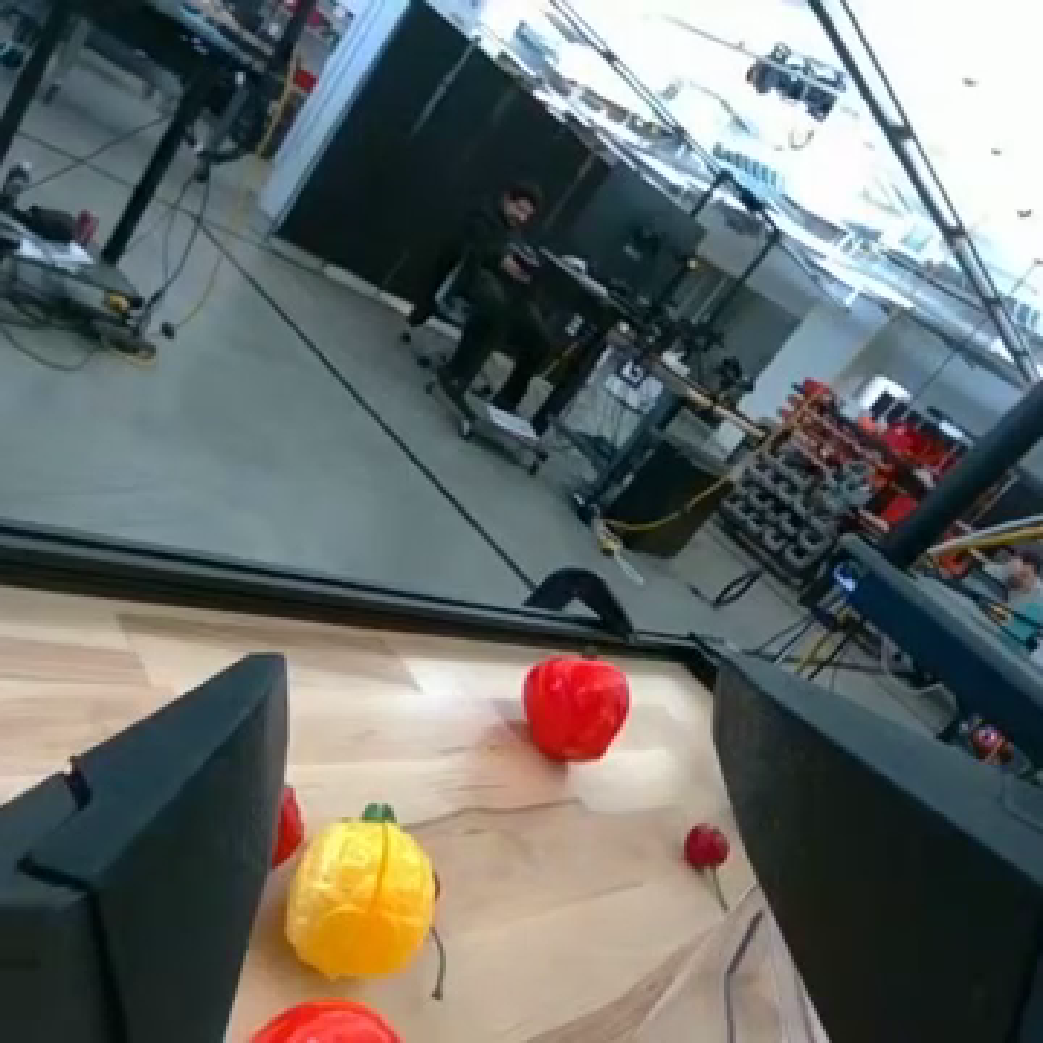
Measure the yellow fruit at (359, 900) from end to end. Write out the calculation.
Physical size ≈ 4.5 cm
Endpoints: (359, 821), (359, 974)
Apparent size = 974 - 821 = 153 px
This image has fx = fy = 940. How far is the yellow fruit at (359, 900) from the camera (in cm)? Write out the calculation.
Distance from the camera = focal length · physical size / apparent size = 940 · 4.5 / 153 = 27.6 cm
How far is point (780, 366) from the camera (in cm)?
444.1
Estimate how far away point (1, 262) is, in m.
2.865
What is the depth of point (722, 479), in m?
3.966
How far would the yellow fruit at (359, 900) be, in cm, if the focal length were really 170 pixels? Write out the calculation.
Distance from the camera = focal length · physical size / apparent size = 170 · 4.5 / 153 = 5.0 cm
